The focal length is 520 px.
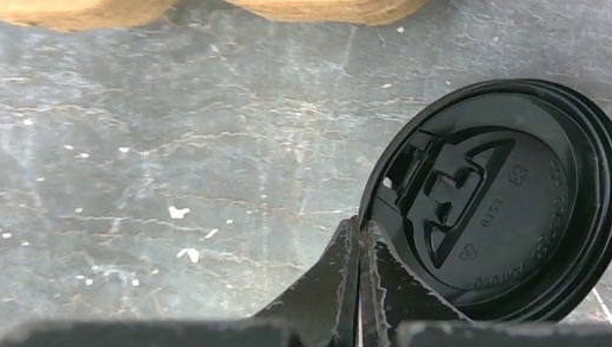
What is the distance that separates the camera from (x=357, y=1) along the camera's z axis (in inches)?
6.74

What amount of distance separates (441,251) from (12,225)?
274 millimetres

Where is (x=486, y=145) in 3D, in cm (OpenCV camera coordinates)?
(5.6, -0.9, 15.2)

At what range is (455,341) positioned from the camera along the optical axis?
32 millimetres

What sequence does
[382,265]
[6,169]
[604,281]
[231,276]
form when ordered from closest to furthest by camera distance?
[382,265]
[604,281]
[231,276]
[6,169]

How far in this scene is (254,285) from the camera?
0.286 m

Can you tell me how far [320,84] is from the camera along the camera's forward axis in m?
0.258

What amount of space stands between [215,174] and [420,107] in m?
0.115

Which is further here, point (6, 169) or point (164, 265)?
point (6, 169)

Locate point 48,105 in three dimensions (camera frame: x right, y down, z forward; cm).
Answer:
(-14.6, -3.9, 31.0)

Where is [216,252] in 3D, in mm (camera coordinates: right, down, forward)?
(-48, 43, 290)

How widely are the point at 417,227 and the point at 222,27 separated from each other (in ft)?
0.528

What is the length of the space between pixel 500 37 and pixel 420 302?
0.594 ft

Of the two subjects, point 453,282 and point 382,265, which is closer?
point 382,265

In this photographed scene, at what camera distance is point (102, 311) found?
32.0cm

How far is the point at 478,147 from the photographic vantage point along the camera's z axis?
15.3 centimetres

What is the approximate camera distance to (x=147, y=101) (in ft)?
0.952

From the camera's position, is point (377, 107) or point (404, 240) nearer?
point (404, 240)

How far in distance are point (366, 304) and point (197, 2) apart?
0.226m

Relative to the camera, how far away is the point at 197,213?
11.42 inches

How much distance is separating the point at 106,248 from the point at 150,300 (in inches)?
1.55

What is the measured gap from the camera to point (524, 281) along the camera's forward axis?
17.0cm

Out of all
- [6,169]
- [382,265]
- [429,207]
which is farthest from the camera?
[6,169]
